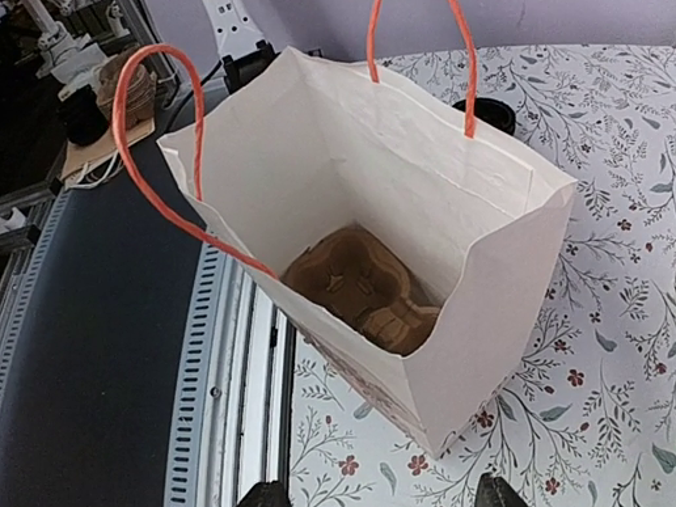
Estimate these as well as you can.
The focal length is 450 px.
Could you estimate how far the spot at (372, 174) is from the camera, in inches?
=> About 13.0 in.
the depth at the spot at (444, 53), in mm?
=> Estimated at 686 mm.
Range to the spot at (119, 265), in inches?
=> The depth is 23.1 in.
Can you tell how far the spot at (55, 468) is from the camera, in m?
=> Looks like 0.436 m.
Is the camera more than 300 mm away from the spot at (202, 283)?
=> Yep
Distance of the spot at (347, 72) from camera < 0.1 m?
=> Nope
